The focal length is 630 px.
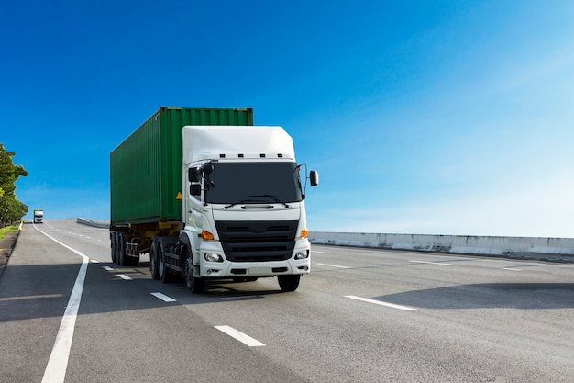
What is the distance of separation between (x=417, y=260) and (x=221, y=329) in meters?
15.4

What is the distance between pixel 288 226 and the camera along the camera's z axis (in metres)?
11.9

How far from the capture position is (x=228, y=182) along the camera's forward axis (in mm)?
12102

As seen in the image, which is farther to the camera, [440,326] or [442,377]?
[440,326]

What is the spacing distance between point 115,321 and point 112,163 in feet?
54.6

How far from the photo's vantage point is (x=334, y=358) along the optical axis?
6430 mm

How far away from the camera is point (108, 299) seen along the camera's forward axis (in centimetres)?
1205

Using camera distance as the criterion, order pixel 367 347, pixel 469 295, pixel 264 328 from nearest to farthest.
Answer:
pixel 367 347, pixel 264 328, pixel 469 295

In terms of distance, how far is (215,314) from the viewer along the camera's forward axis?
9766 millimetres

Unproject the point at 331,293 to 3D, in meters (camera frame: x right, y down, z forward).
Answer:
(0.88, 2.01, 12.50)

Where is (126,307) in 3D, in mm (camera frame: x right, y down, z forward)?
(-2759, 1992, 10938)

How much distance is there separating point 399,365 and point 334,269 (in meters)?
12.5

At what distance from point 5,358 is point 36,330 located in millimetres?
1920

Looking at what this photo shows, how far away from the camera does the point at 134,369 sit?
6148 mm

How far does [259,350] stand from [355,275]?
393 inches

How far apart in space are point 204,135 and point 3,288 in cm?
617

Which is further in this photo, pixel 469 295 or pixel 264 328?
pixel 469 295

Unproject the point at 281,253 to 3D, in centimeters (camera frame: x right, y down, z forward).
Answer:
(-11, 115, 1186)

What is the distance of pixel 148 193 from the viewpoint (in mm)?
17016

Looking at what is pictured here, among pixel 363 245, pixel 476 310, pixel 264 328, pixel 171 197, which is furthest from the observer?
pixel 363 245

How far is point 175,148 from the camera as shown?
1505cm

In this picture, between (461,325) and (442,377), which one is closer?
(442,377)

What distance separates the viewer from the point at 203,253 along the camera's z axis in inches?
465
